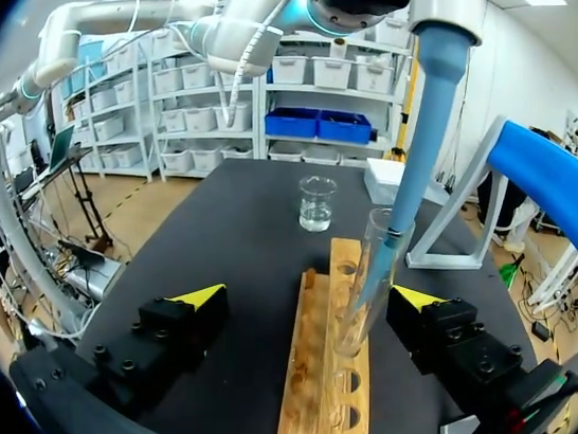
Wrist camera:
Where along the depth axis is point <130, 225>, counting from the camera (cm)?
159.3
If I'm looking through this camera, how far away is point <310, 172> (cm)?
62.2
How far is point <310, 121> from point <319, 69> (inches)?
16.4
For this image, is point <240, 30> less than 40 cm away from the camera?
Yes
